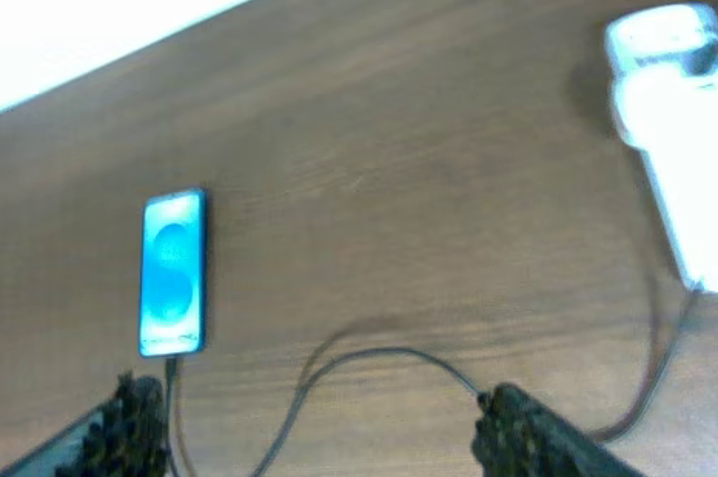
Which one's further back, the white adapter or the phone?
The phone.

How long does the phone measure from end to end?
About 16.1 cm.

